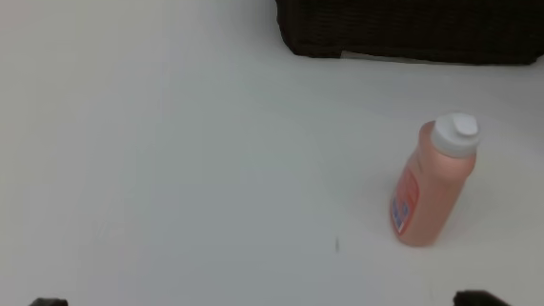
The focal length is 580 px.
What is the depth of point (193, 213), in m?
0.427
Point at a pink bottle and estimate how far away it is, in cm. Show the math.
Pixel: (435, 184)
Opposite edges: (406, 165), (461, 190)
Size in pixels = sqrt((461 - 406)**2 + (190 - 165)**2) = 60 px
True size ~ 3.7 cm
Distance from the camera = focal length * true size / size in pixels = 580 * 3.7 / 60 = 35.8 cm
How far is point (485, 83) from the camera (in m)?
0.517
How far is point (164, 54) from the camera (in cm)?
53.3
